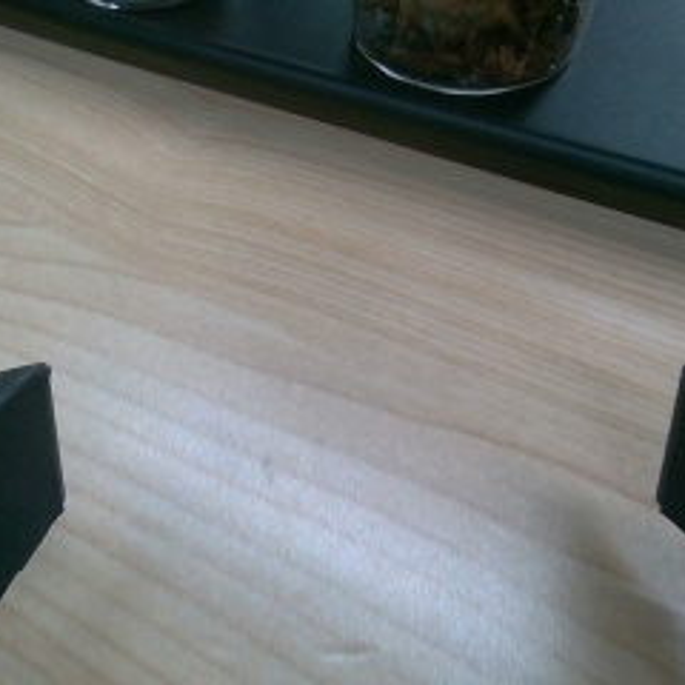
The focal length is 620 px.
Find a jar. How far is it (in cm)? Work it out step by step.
Pixel: (458, 47)
Endpoints: (358, 47), (575, 47)
Apparent size = 575 - 358 = 217 px
True size ≈ 5.7 cm
Distance = focal length × true size / apparent size = 620 × 5.7 / 217 = 16.3 cm
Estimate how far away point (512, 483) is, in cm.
11.3
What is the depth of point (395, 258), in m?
0.144
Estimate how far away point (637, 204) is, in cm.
14.7
